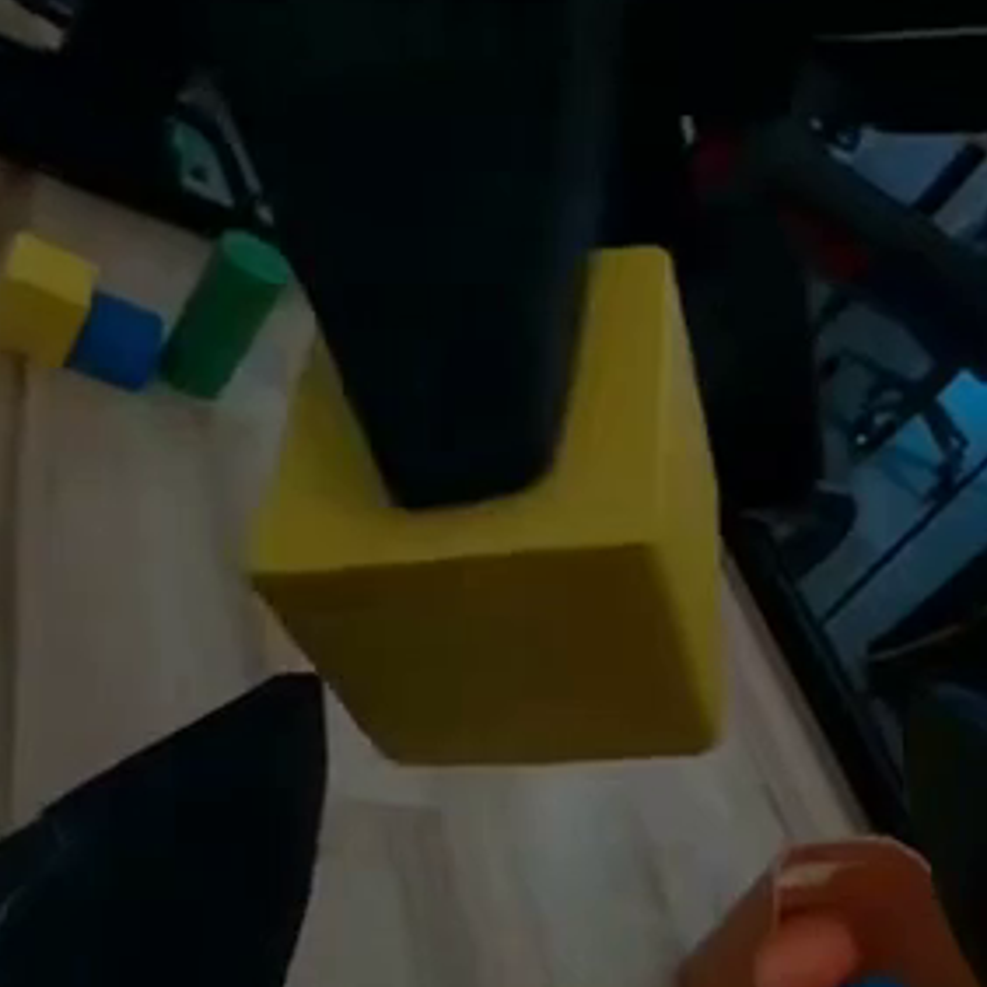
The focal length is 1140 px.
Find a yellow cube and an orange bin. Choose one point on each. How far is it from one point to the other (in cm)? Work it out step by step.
Yellow cube: pixel (47, 278), depth ≈ 40.6 cm
Orange bin: pixel (855, 883), depth ≈ 41.8 cm
Difference across the image ≈ 36.6 cm
Depth difference = 41.8 - 40.6 = 1.2 cm
Distance = √(difference across the image² + depth difference²) = √(36.6² + 1.2²) = 36.6 cm
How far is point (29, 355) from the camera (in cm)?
41.7
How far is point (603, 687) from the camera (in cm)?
8.7
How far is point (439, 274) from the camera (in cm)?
8.1
